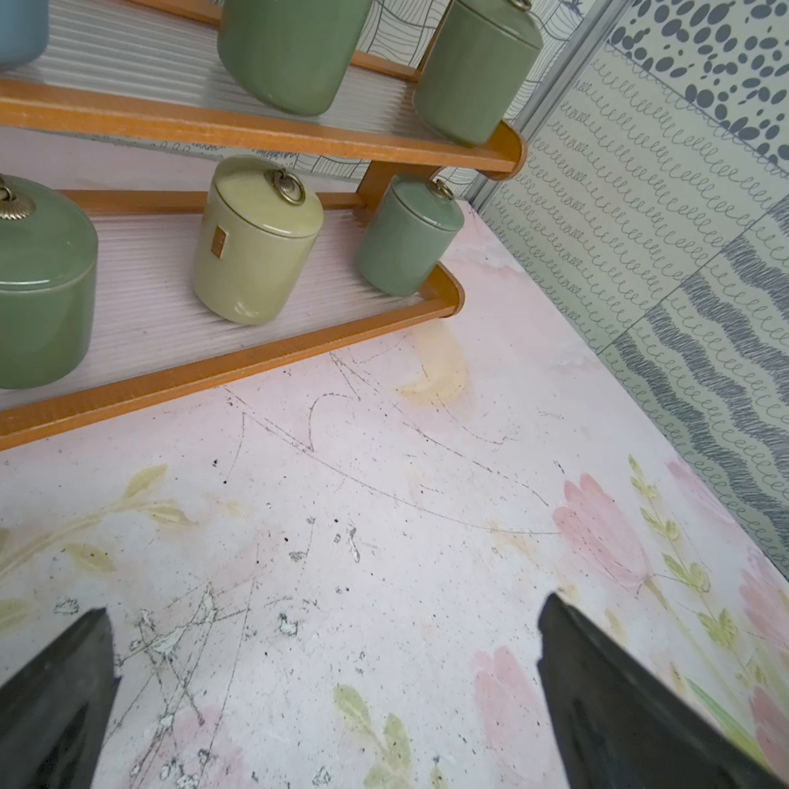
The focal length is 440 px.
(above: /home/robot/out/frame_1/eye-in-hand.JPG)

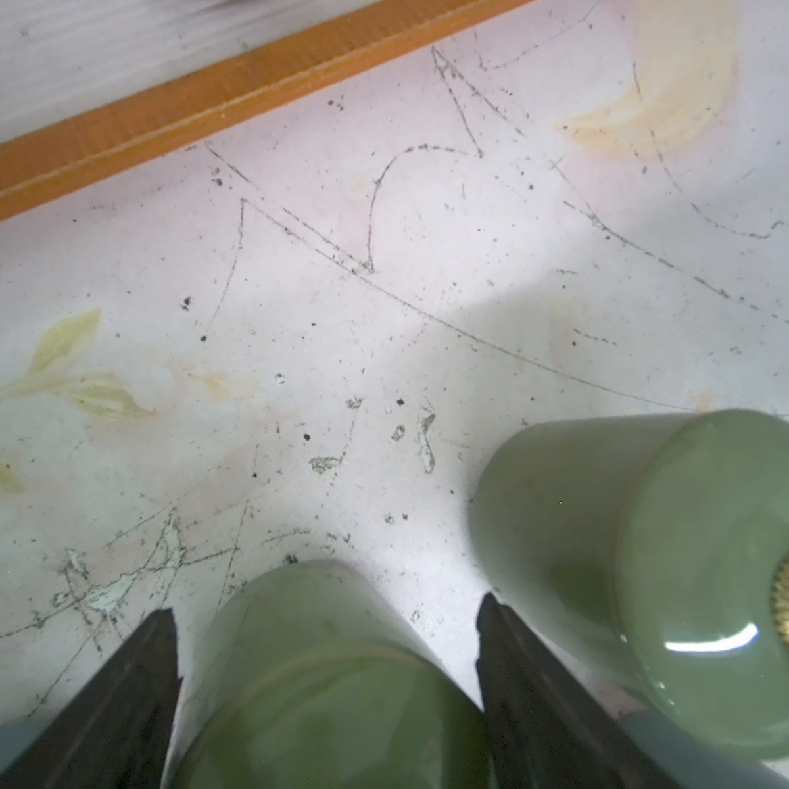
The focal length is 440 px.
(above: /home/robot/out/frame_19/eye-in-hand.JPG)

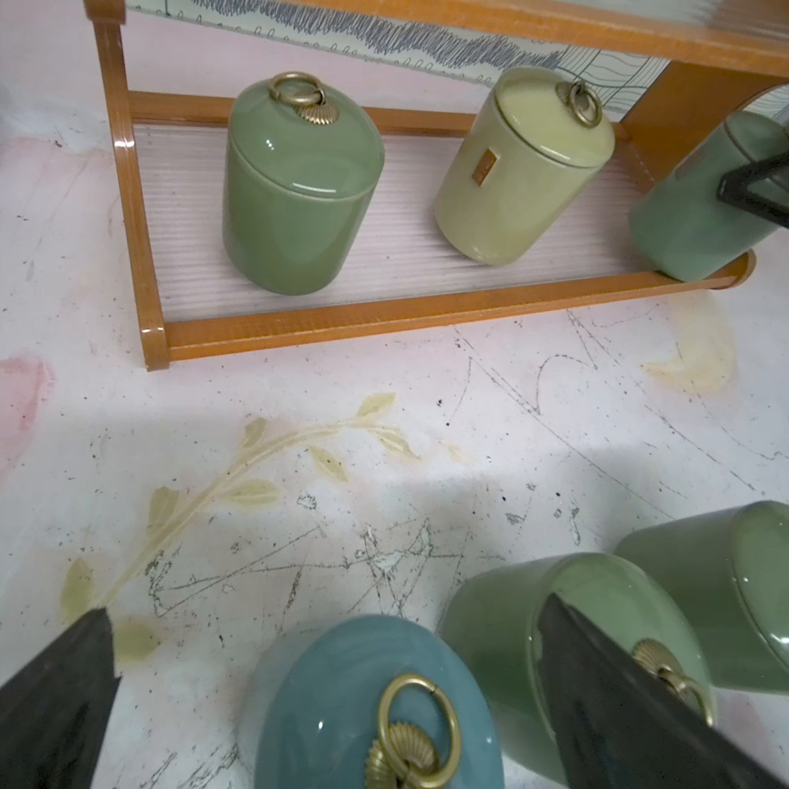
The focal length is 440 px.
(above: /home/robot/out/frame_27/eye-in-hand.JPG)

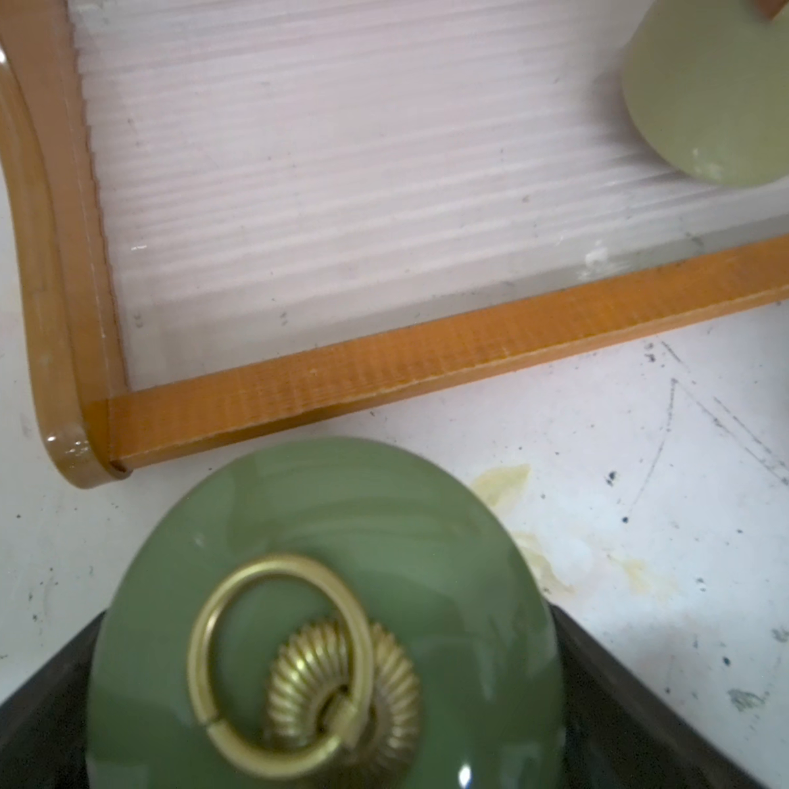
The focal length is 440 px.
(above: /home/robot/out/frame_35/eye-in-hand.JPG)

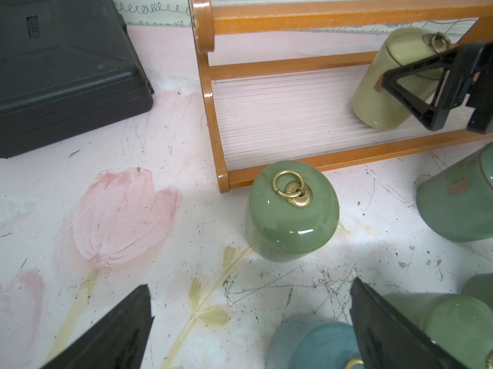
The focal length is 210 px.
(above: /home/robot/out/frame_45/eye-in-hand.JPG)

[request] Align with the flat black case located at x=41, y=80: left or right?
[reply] left
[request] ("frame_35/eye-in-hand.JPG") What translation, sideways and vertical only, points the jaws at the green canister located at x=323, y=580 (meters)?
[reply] 0.001 meters to the left; 0.039 meters up
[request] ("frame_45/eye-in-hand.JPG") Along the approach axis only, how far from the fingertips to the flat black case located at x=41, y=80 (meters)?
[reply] approximately 0.178 meters
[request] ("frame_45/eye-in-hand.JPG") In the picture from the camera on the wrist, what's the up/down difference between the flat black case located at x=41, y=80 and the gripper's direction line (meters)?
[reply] 0.077 meters up
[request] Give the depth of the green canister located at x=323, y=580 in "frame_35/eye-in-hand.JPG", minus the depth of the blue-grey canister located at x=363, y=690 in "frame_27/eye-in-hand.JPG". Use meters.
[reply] -0.064 meters
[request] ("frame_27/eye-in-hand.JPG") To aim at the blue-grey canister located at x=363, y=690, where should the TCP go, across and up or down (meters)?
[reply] 0.009 meters to the right; 0.040 meters down
